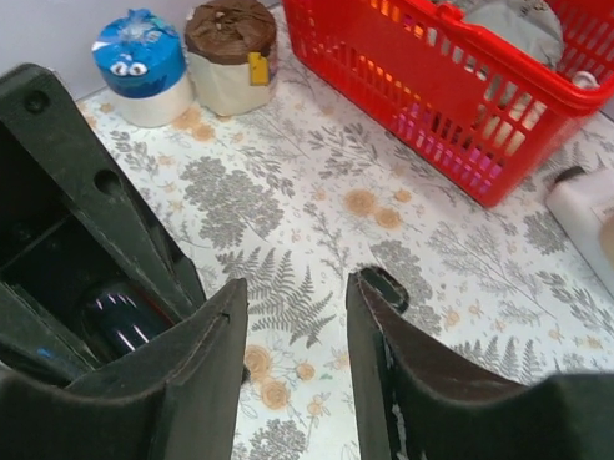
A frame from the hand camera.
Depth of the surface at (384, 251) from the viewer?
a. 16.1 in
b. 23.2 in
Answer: b
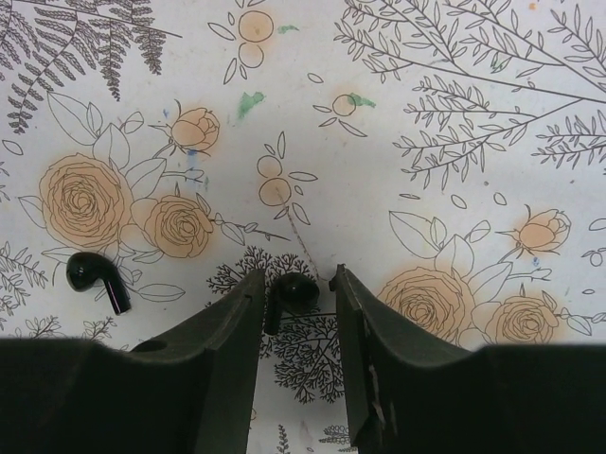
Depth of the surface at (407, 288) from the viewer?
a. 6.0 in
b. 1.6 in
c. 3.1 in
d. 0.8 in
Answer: a
